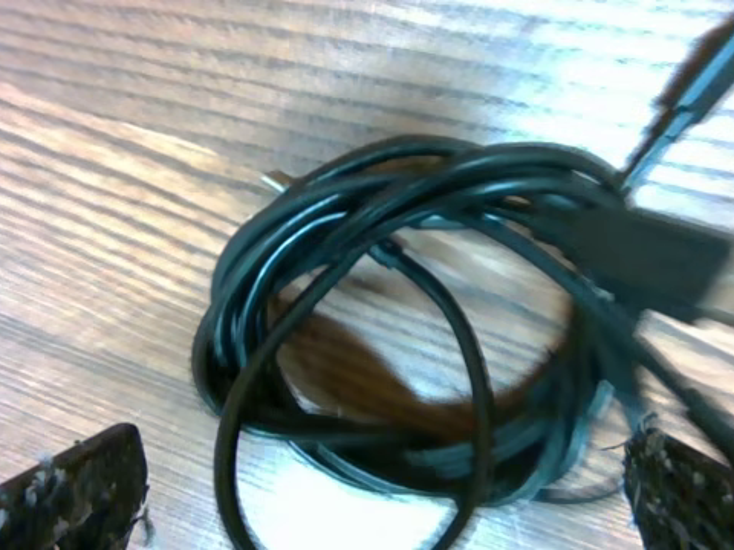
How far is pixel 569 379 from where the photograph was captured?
13.5 cm

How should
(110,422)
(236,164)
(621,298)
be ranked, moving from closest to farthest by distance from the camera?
1. (621,298)
2. (236,164)
3. (110,422)

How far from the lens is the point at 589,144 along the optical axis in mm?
130

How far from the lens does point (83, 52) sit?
0.150 m

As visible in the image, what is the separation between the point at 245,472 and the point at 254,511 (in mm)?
14

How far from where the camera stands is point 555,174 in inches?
4.79

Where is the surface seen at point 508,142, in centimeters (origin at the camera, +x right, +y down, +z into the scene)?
(3.9, -3.6, 13.4)

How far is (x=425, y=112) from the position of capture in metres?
0.136

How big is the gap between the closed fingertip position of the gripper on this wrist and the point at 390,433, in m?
0.054

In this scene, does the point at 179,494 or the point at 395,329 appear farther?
the point at 179,494

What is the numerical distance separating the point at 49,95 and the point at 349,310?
11.2 centimetres

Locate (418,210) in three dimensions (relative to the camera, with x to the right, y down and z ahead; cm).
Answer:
(1.3, -1.7, 12.6)

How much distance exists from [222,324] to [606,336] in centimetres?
10.2

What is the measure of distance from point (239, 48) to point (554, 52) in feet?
0.284

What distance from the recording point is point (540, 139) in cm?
13.2

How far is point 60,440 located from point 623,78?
0.692 ft

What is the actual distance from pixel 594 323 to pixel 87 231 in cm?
15.3

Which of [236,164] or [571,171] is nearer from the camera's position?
[571,171]

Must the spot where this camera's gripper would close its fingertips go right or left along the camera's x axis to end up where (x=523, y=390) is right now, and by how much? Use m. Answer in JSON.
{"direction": "right", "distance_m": 0.043}

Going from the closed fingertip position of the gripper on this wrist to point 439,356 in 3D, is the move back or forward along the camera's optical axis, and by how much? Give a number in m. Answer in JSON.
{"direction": "forward", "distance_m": 0.052}

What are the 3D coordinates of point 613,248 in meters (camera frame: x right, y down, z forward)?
(0.060, -0.006, 0.118)

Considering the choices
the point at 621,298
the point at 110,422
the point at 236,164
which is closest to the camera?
the point at 621,298

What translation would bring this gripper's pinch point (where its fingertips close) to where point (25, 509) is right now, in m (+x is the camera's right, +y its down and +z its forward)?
(-0.049, -0.003, -0.028)

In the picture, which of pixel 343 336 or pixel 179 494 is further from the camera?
pixel 179 494

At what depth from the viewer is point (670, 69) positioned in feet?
0.405

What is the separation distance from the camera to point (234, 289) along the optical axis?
0.439ft

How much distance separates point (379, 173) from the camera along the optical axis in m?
0.129
